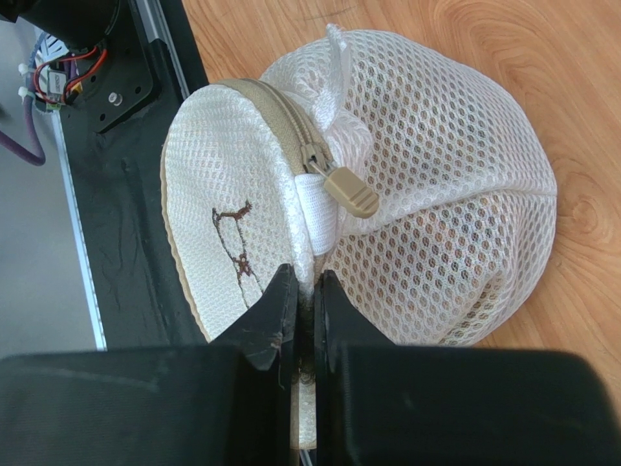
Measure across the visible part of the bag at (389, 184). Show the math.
Real size ≈ 18.0 cm
Edge pixels: (162, 180), (555, 188)
Size in the image = √((555 − 162)² + (188 − 180)²) = 393 px
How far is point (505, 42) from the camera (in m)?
0.225
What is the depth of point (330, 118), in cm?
13.1
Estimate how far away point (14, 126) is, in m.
0.396
